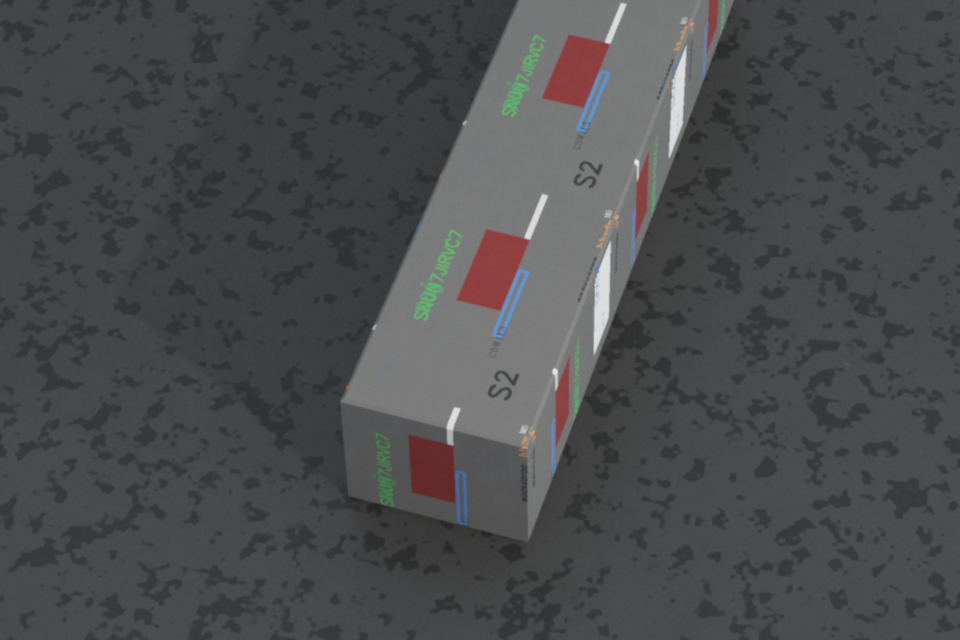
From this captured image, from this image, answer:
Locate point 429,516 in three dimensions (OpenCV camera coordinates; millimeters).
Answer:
(-12, 46, 711)

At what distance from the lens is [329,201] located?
773 mm

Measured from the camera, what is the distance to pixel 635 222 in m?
0.75

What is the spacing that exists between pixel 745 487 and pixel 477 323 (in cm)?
7.5

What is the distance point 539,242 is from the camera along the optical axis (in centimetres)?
71.4

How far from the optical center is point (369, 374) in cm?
69.0

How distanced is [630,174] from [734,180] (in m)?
0.06

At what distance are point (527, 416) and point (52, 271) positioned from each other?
0.14 m

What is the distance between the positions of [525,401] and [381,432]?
0.110 feet

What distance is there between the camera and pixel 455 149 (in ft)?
2.40

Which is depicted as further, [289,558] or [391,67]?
[391,67]

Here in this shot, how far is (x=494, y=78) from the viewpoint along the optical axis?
0.75 meters

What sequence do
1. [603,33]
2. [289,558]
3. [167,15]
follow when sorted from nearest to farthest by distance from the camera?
[289,558] → [603,33] → [167,15]

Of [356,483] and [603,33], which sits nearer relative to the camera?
[356,483]

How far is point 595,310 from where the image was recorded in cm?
72.0

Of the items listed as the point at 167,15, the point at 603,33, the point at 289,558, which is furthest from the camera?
the point at 167,15

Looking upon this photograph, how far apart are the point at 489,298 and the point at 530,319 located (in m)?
0.01

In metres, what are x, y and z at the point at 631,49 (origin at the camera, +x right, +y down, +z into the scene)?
(0.037, -0.066, 0.752)

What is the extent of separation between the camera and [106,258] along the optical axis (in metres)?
0.76

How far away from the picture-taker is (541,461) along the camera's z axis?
0.70 m

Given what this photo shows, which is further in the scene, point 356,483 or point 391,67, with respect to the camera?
point 391,67

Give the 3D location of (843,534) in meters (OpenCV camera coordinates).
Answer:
(0.084, 0.049, 0.707)

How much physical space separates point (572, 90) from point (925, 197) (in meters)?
0.10
